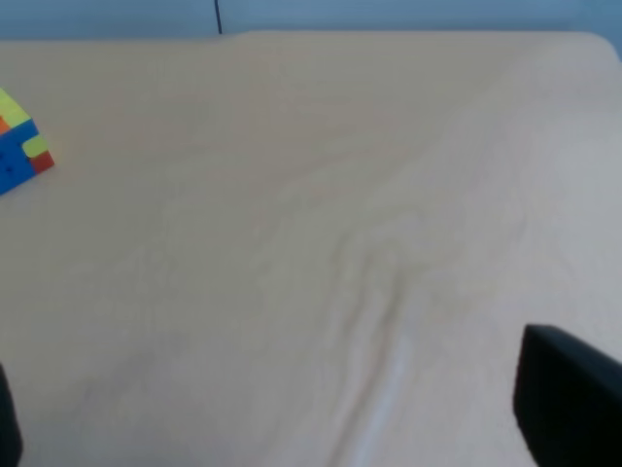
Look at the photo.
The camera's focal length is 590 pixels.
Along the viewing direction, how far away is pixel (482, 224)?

491 mm

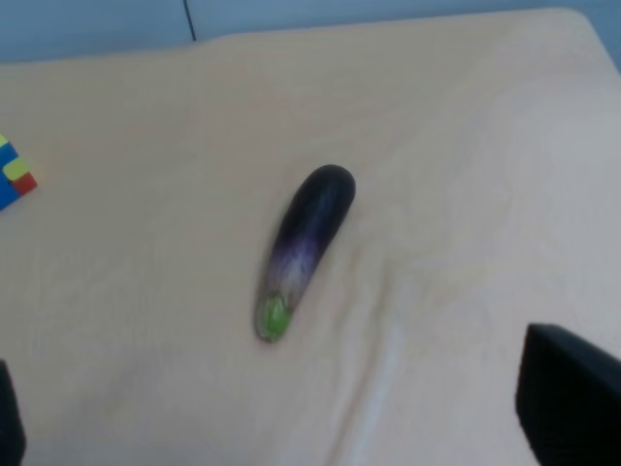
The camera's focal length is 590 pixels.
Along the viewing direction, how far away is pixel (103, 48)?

665 mm

